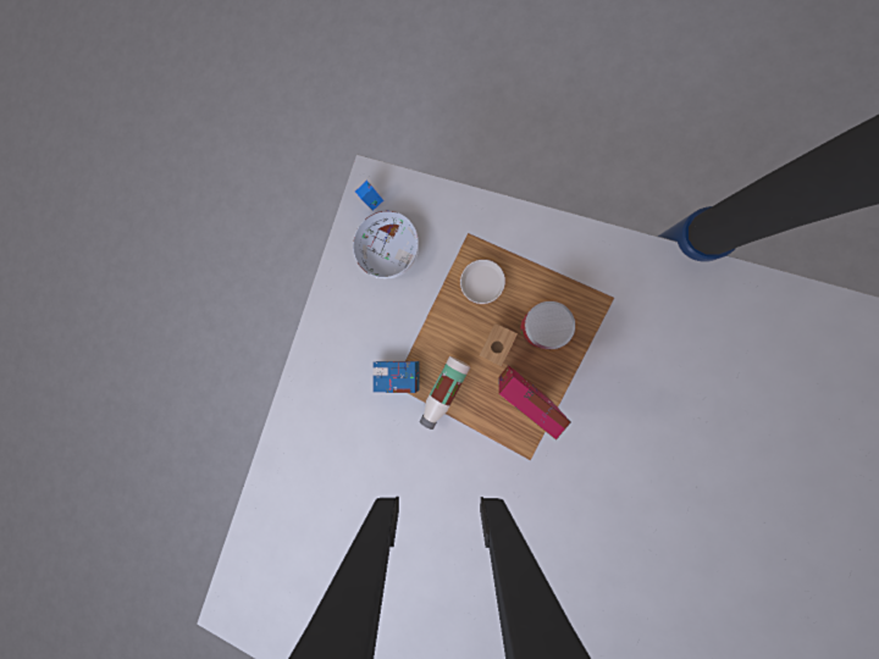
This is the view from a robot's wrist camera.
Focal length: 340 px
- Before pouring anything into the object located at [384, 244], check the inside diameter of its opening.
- approx. 12.4 centimetres
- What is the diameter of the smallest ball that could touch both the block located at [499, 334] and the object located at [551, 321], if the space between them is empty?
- approx. 1.0 centimetres
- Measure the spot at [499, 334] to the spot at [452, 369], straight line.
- approx. 10.5 centimetres
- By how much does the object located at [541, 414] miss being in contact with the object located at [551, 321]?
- approx. 5.4 centimetres
